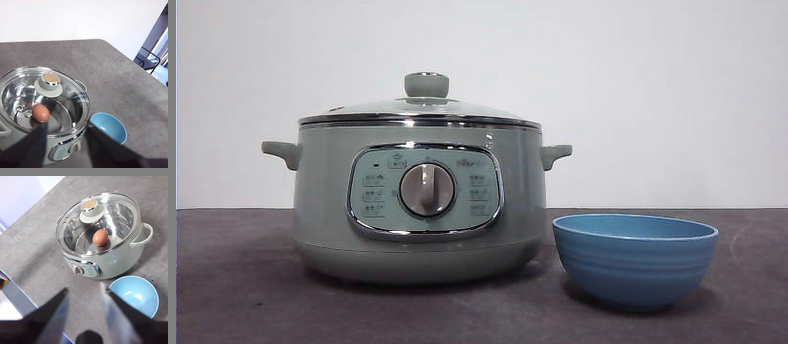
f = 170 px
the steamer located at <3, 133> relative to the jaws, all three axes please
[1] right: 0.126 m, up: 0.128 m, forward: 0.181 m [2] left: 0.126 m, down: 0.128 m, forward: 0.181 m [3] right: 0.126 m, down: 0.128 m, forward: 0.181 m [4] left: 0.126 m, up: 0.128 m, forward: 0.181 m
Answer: [2] left: 0.126 m, down: 0.128 m, forward: 0.181 m
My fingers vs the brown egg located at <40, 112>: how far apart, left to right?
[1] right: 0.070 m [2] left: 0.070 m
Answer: [2] left: 0.070 m
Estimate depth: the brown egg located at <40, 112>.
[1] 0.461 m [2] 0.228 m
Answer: [1] 0.461 m
